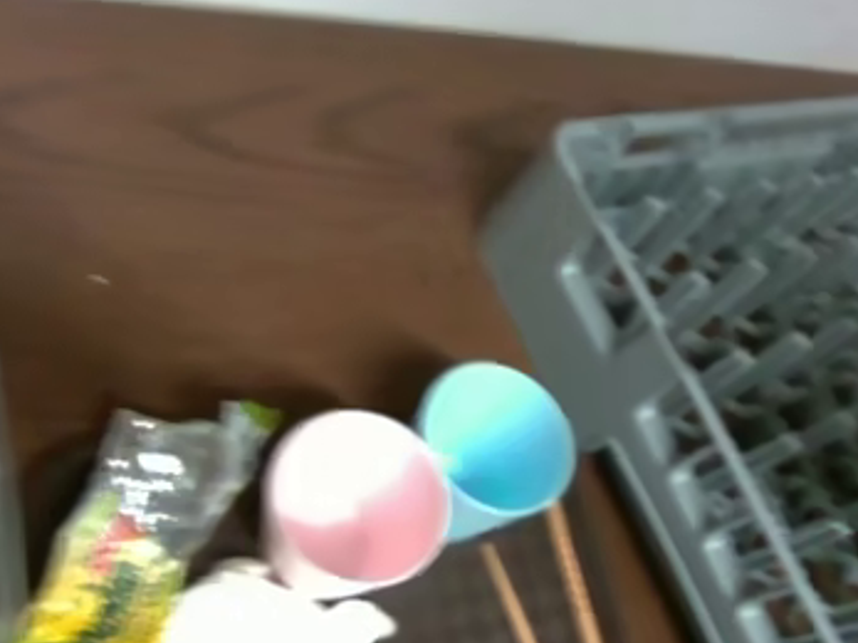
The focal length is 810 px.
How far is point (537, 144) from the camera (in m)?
0.598
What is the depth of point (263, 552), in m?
0.395
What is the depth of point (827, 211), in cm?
66.3
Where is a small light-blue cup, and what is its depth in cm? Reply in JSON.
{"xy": [493, 419], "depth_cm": 40.5}
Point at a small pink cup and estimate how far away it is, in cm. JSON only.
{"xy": [354, 478], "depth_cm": 36.2}
